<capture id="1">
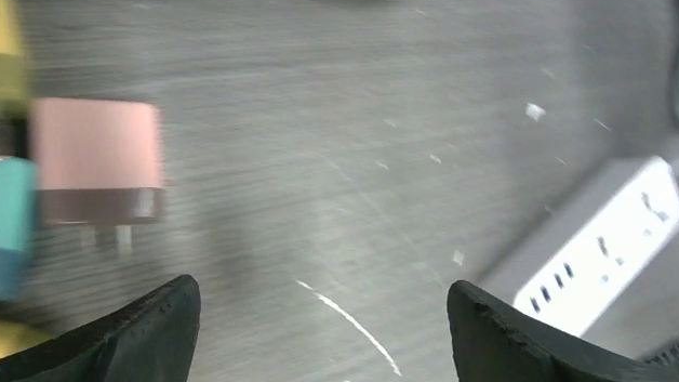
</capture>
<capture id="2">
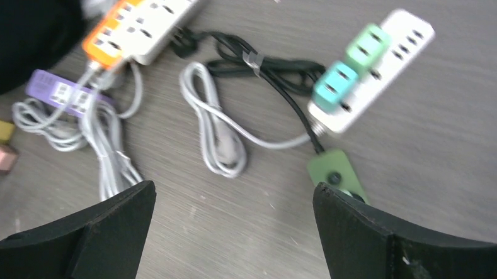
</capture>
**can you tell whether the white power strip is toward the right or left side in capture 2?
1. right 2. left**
1

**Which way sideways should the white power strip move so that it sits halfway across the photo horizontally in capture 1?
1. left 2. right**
1

